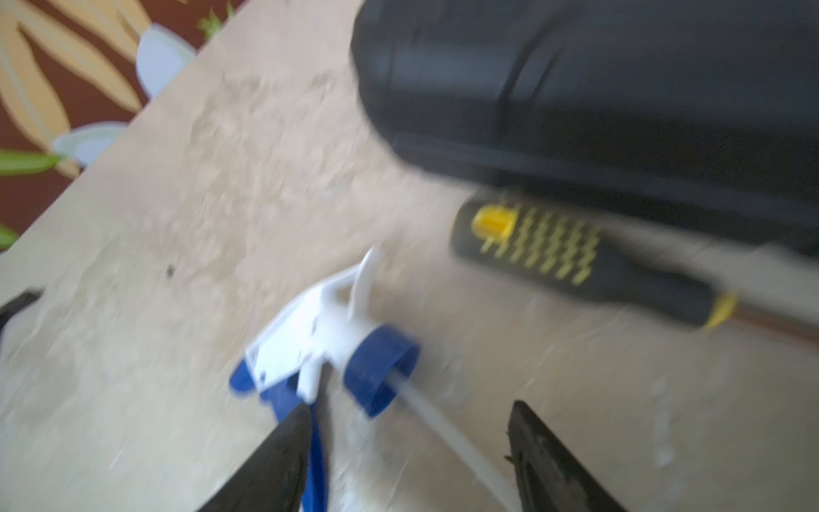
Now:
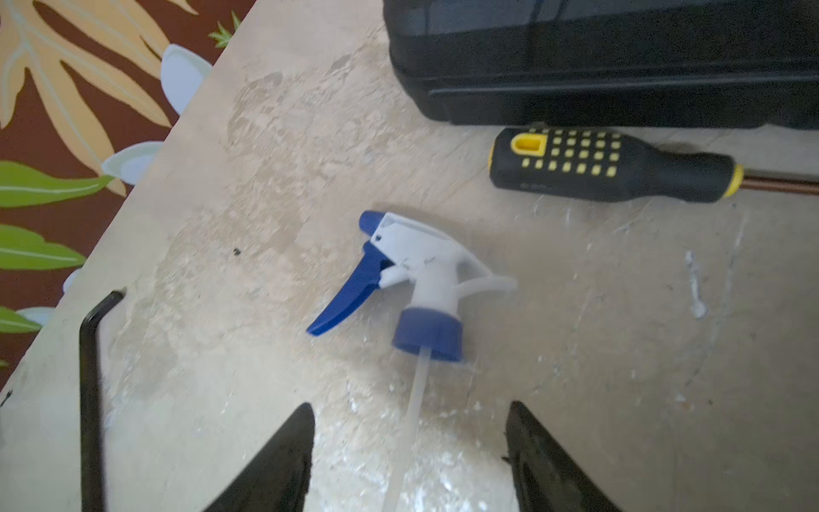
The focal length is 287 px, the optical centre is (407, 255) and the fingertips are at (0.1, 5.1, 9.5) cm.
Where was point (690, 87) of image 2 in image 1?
[674, 202]
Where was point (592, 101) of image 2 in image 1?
[570, 186]
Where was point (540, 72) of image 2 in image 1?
[511, 149]
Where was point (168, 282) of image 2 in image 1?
[90, 291]
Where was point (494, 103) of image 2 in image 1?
[463, 165]
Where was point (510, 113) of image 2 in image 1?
[483, 175]
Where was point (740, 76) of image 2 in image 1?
[729, 203]
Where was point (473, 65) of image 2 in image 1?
[440, 125]
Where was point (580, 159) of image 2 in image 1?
[549, 252]
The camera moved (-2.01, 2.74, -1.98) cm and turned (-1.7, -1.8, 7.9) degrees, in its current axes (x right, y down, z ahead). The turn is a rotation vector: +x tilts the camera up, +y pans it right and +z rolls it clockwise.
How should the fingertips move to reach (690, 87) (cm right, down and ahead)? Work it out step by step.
Match in image 1: (674, 202)
Lens distortion: small, but non-square pixels can throw off triangulation
Estimated depth ≈ 10.7 cm
Right of the camera ≈ 10.6 cm
Down from the camera ≈ -5.9 cm
From the fingertips = (right, down, depth) - fingertips = (10.6, -5.9, 10.7) - (0.1, 5.1, 9.5) = (10.5, -11.0, 1.2) cm
Is that point where the fingertips would close? no
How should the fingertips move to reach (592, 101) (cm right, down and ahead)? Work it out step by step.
Match in image 1: (570, 186)
Lens distortion: small, but non-square pixels can throw off triangulation
Estimated depth ≈ 12.4 cm
Right of the camera ≈ 8.0 cm
Down from the camera ≈ -6.2 cm
From the fingertips = (right, down, depth) - fingertips = (8.0, -6.2, 12.4) - (0.1, 5.1, 9.5) = (7.9, -11.3, 2.9) cm
Is that point where the fingertips would close? no
